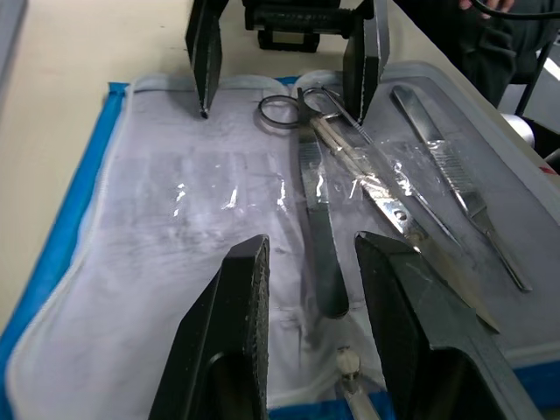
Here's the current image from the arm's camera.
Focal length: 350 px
1. Checking: how far is pixel (407, 148) from my camera right now? (in cm) Just the number.
16
2. Checking: how far is pixel (272, 188) from my camera right now? (in cm) Just the number.
14
3. Checking: how far is the dark instrument handle near (318, 255) from my camera right now? (in cm) Just the number.
12
4. Checking: how far is pixel (338, 403) from my camera right now? (in cm) Just the number.
9
5. Checking: how far is pixel (204, 69) from my camera right now? (in cm) Just the number.
16
6. Checking: how far is pixel (357, 17) from my camera right now? (in cm) Just the number.
17
7. Pixel (451, 101) is how far from the camera? (in cm) Just the number.
18
8. i need the depth for pixel (399, 237)
(in cm) Just the number.
13
